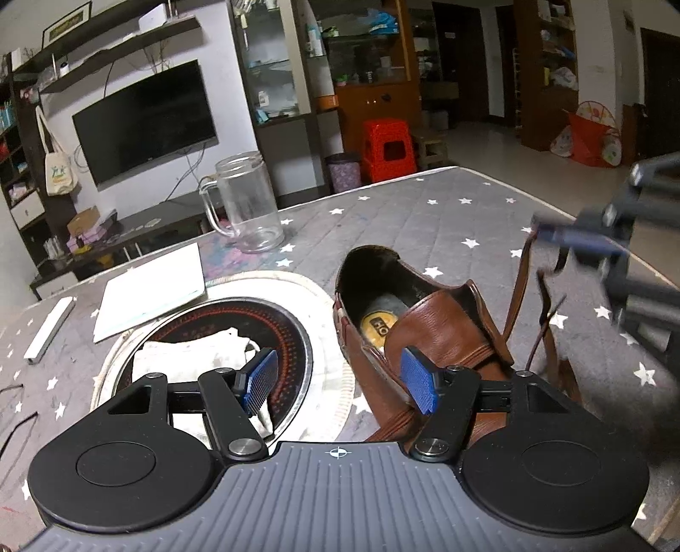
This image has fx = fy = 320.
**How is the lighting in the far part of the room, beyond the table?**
Fairly dim indoor lighting

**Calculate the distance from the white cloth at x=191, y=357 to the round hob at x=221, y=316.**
7.7 centimeters

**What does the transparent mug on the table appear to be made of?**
The mug appears to be made of clear glass.

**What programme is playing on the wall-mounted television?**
None; the screen is dark.

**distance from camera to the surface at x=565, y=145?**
256.9 centimeters

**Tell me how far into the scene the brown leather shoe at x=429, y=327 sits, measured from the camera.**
18.6 centimeters

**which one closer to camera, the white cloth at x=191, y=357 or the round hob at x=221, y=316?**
The white cloth

